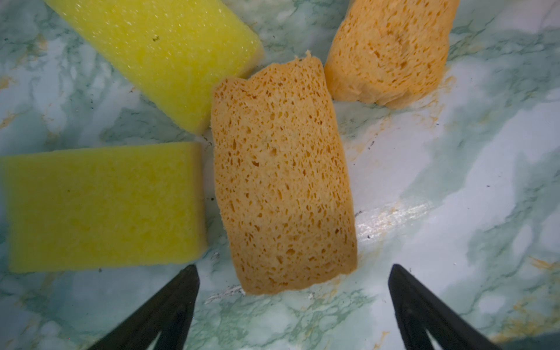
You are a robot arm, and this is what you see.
Check whether the tan sponge measures more than 5.4 cm from side to side.
A) Yes
B) No
A) Yes
Work out how far the marbled table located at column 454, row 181 is from the tan sponge located at column 281, row 181.
A) 12 cm
B) 7 cm
C) 4 cm
A) 12 cm
Is it the marbled table or the tan sponge that's farther from the camera?
A) the marbled table
B) the tan sponge
A) the marbled table
